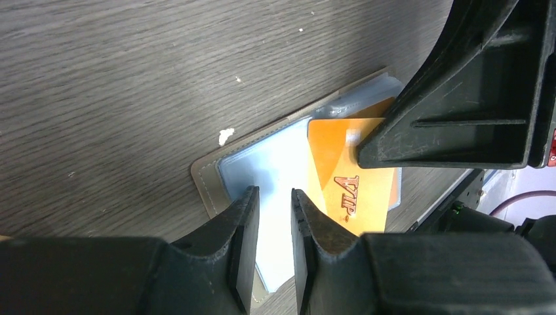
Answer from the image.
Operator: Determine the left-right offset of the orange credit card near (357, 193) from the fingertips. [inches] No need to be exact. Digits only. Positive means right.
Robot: 2
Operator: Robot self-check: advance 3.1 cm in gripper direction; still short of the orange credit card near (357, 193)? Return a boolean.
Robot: False
